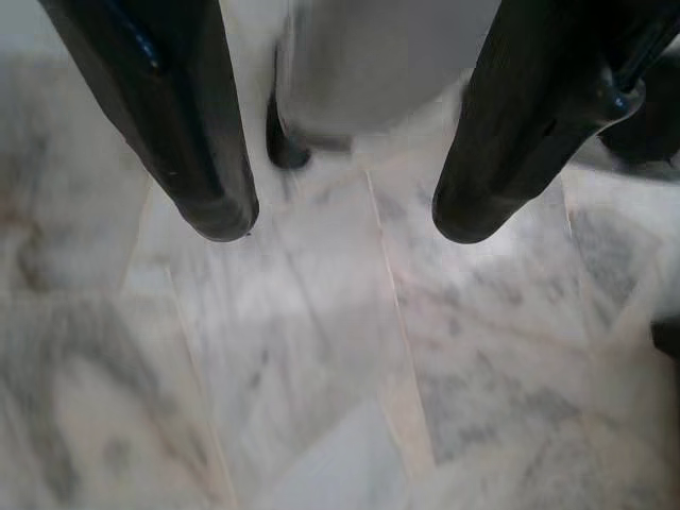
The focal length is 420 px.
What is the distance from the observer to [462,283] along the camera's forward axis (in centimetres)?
66.5

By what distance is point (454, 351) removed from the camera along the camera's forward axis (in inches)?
26.50

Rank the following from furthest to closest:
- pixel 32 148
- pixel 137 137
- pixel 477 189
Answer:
pixel 32 148 → pixel 477 189 → pixel 137 137

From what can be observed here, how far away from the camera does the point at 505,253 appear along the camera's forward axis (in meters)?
0.673

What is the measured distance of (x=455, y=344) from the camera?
26.48 inches

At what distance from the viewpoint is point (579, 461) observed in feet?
2.604

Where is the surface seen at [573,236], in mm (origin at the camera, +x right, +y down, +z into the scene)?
(381, -26, 693)

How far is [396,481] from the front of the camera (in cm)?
67.8

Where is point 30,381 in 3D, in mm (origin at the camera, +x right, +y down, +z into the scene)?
(-430, 179, 572)

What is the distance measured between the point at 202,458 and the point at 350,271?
35.6 centimetres

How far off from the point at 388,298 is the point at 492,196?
0.576 metres

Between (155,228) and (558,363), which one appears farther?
(558,363)

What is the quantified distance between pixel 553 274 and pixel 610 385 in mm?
280

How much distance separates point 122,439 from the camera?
60.0cm

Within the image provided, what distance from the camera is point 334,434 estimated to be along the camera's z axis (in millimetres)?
653

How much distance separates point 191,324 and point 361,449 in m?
0.329

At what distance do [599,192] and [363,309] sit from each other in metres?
0.440

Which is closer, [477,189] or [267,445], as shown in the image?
[477,189]

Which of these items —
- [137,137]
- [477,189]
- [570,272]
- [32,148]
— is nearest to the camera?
[137,137]

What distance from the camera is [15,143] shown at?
0.544m

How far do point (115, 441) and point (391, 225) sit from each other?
51.0 cm

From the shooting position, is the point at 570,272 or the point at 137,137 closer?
the point at 137,137

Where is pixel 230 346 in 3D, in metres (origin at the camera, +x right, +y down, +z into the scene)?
(-0.166, 0.139, 0.615)
